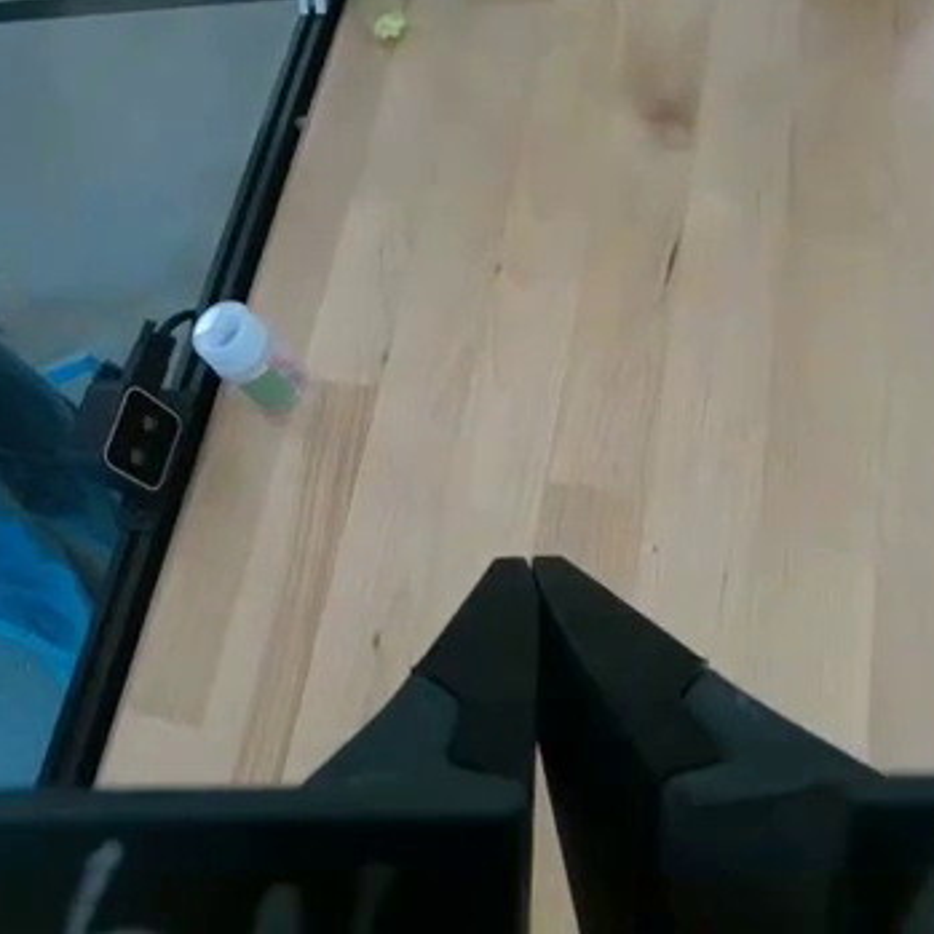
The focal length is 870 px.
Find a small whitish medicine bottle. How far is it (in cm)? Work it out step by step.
Position in the image: (231, 335)
Edges: (204, 312), (293, 401)
Apparent size = √((293 - 204)² + (401 - 312)²) = 126 px
True size ≈ 6.5 cm
Depth = focal length · true size / apparent size = 870 · 6.5 / 126 = 44.9 cm
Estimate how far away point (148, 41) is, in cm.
195.4
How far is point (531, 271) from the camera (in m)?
0.452
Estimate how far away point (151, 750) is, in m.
0.410
